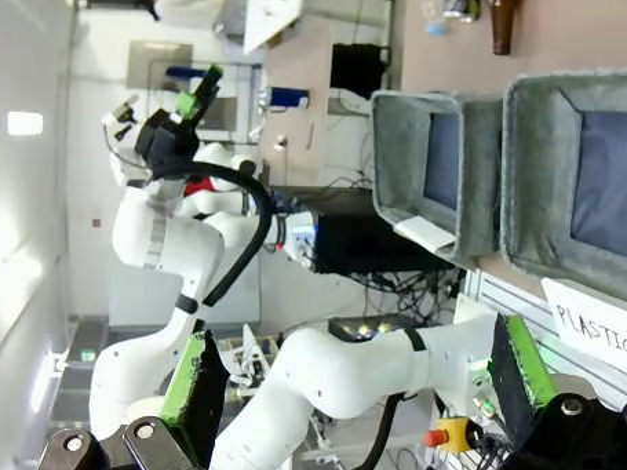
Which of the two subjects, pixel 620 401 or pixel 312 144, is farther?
pixel 312 144

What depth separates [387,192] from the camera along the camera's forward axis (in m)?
0.886

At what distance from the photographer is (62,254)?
4883 millimetres

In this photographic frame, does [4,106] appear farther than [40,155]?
No

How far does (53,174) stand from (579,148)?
192.93 inches

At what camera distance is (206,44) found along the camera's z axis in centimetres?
505.7

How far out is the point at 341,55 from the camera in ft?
8.007

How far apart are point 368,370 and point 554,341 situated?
31.4 centimetres

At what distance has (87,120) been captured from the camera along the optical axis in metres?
4.889

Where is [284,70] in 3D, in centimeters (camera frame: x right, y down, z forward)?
(-12.8, -69.8, 207.0)

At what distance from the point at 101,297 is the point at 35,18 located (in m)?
3.062

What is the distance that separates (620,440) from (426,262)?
6.032 ft

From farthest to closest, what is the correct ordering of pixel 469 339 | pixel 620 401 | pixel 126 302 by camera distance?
pixel 126 302 > pixel 469 339 > pixel 620 401

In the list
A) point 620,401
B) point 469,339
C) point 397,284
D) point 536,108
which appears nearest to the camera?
point 536,108

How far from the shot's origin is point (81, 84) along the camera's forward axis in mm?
4800

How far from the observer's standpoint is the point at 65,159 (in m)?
4.864

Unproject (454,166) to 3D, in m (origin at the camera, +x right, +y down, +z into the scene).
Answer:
(0.230, -0.113, 0.798)

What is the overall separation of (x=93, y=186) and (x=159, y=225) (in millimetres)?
4792

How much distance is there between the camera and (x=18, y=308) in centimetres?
325.1

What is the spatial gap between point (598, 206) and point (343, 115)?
243.9 centimetres

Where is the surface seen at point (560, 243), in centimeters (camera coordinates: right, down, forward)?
(29.7, 1.2, 55.7)

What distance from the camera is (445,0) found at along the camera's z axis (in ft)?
2.367

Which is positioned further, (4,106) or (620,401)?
(4,106)
